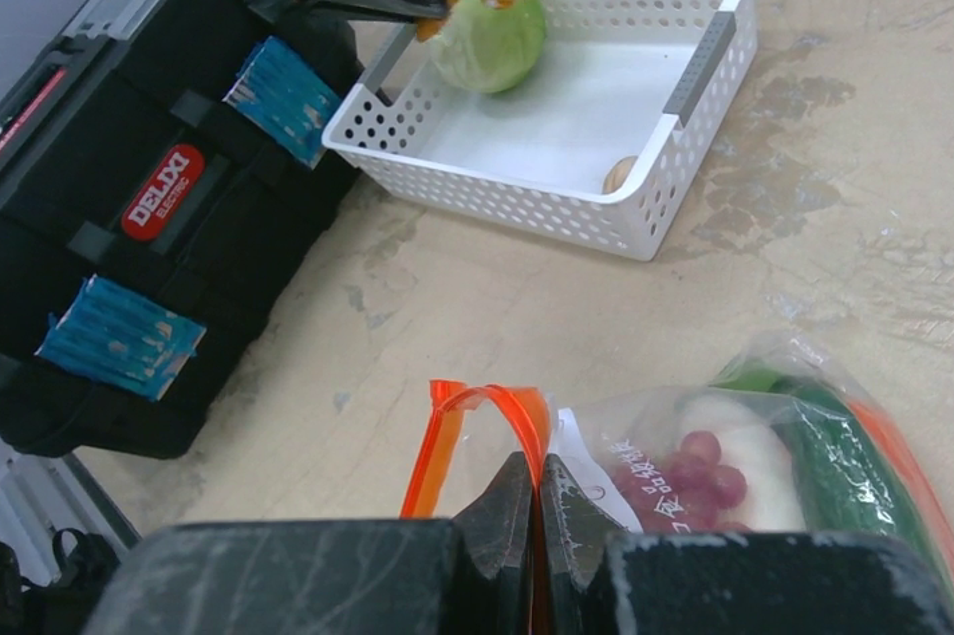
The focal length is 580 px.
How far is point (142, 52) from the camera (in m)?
0.400
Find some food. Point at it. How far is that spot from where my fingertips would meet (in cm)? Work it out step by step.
Where the fingertips would meet: pixel (535, 464), depth ≈ 14.6 cm
Food: pixel (485, 48), depth ≈ 45.3 cm
Ahead = object depth − fingertip depth = 45.3 − 14.6 = 30.7 cm
Right of the fingertips ≈ -4.4 cm
Down from the fingertips ≈ -24.9 cm
Distance = √(ahead² + right² + down²) = √(30.7² + (-4.4)² + (-24.9)²) = 39.8 cm
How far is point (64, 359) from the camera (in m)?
0.393
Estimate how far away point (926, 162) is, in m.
0.340
